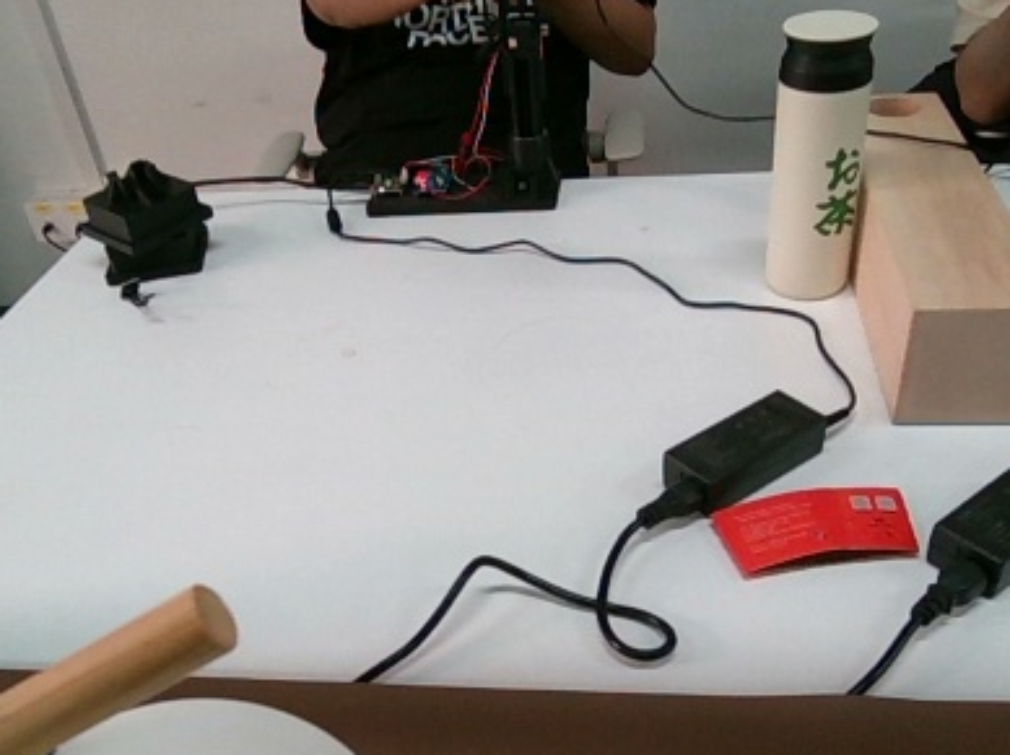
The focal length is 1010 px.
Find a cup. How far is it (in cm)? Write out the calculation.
Position in the image: (824, 79)
Endpoints: (805, 300), (831, 10)
Size in the image = √((831 - 805)² + (300 - 10)²) = 291 px
Physical size ≈ 21.5 cm
Distance = focal length × physical size / size in the image = 1010 × 21.5 / 291 = 74.6 cm
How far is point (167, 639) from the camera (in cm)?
12.5
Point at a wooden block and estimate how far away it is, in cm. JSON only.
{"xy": [956, 302], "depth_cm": 63.9}
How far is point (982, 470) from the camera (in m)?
0.65
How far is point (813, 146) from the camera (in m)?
0.75
